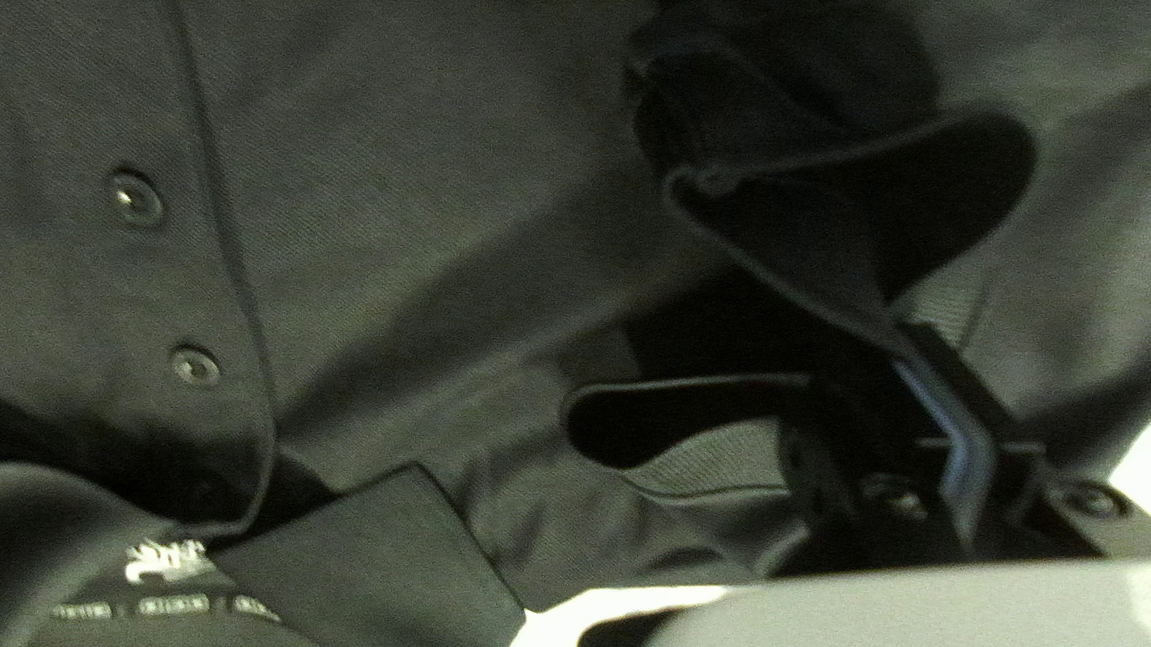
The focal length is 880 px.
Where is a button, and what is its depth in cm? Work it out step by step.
Pixel: (138, 205)
Endpoints: (121, 171), (149, 226)
Span in the image = √((149 - 121)² + (226 - 171)²) = 62 px
True span ≈ 1.2 cm
Distance from the camera = focal length · true span / span in the image = 880 · 1.2 / 62 = 17.0 cm
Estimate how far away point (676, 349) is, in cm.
19.5
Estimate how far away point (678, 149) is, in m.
0.146
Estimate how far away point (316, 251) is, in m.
0.187
